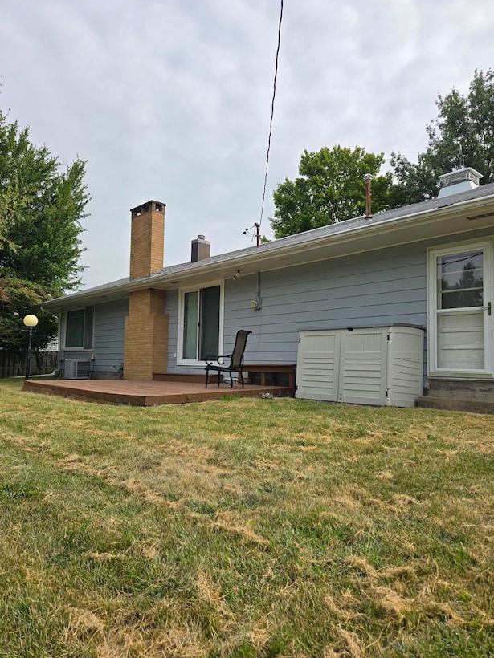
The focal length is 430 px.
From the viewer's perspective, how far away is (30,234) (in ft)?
58.3

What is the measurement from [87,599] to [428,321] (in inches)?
214

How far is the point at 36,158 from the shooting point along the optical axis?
18.3 meters

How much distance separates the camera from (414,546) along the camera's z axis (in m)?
1.49

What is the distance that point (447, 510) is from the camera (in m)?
1.80

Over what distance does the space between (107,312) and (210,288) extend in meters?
4.40

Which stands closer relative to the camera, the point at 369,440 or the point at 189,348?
the point at 369,440

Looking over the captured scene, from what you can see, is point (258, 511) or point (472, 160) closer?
point (258, 511)

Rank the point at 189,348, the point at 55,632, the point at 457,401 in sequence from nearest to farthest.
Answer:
the point at 55,632
the point at 457,401
the point at 189,348

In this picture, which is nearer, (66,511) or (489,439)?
(66,511)

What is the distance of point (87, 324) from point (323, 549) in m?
12.7

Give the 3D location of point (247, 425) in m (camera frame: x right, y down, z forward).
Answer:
(0.01, 0.88, 3.87)

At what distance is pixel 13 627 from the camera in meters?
1.10

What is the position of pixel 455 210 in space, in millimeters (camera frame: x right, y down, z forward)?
(2375, -1346, 4917)

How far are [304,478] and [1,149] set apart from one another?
19.7 metres

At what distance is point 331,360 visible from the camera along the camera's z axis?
585 centimetres

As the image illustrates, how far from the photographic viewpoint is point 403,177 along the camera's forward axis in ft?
68.3

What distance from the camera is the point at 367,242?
6.17m

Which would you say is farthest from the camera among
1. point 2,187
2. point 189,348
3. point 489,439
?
point 2,187

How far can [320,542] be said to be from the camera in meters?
1.54

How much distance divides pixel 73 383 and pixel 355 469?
20.7 feet

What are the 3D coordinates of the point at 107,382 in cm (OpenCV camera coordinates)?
(-290, 111, 888)

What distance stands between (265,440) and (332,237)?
3.74 m
